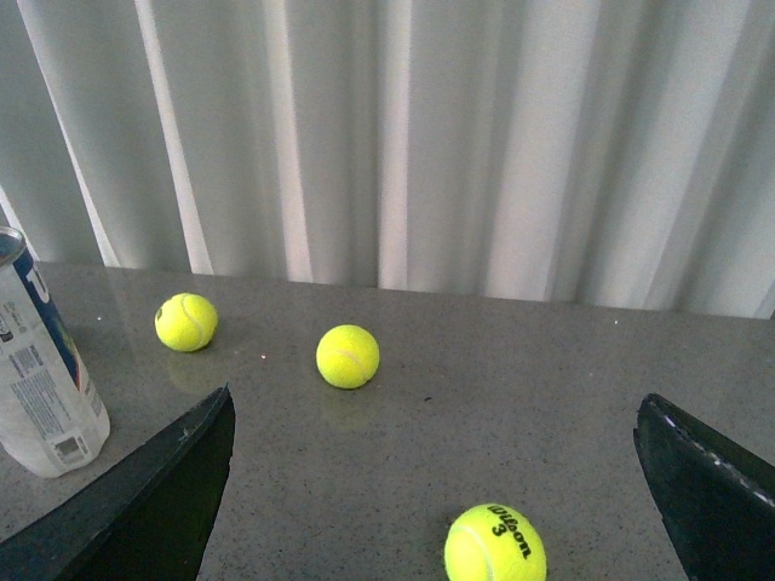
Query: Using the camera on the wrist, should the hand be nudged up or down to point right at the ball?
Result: down
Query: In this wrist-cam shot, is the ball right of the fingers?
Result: yep
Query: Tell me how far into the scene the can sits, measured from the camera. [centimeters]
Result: 36.6 cm
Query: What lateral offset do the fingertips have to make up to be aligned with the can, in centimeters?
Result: left 27.3 cm
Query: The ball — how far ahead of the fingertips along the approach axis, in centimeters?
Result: 10.9 cm
